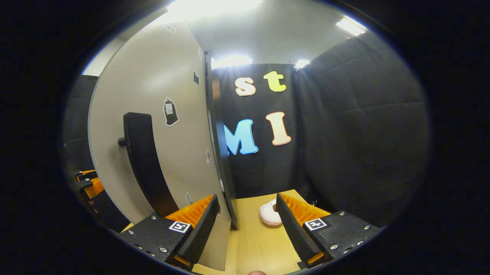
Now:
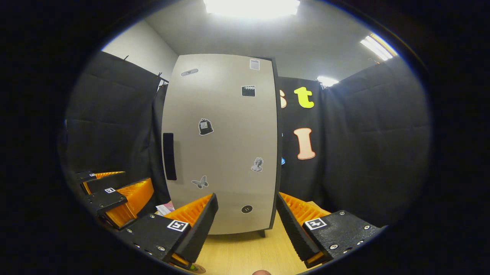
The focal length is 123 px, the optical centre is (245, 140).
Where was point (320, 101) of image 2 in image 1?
[293, 84]
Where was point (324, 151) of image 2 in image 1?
[302, 134]
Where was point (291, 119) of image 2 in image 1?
[261, 104]
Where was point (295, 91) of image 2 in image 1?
[265, 77]
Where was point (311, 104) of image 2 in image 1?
[283, 87]
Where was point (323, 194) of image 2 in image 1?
[307, 183]
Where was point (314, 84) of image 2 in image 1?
[285, 67]
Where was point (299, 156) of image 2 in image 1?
[274, 142]
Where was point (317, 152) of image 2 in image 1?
[294, 136]
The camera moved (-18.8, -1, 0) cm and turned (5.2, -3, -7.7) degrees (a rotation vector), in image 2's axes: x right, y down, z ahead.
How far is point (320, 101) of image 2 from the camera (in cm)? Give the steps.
Match in image 1: (293, 84)
Lens distortion: too large to triangulate
Depth by eye ≈ 112.3 cm
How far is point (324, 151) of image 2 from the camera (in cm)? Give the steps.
Match in image 1: (302, 134)
Lens distortion: too large to triangulate
Depth by eye ≈ 96.6 cm
